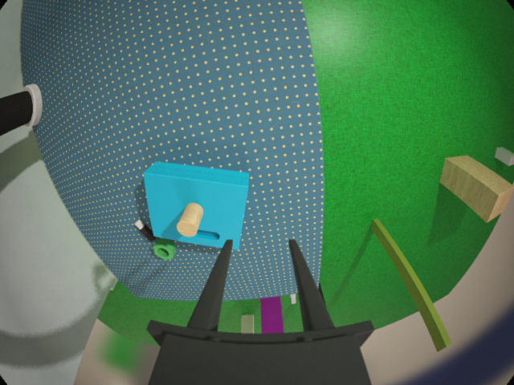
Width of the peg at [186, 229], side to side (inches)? 1 in
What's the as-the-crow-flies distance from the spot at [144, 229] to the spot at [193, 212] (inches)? 6 in
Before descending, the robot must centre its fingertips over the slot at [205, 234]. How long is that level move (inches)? 5 in
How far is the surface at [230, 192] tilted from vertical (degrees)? 90 deg
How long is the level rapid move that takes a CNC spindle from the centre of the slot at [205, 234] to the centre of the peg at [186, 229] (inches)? 2 in
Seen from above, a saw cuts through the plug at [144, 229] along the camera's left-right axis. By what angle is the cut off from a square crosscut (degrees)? 28 deg
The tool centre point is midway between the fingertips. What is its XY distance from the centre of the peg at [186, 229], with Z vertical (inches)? 4 in
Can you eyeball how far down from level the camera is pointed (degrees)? 60 deg
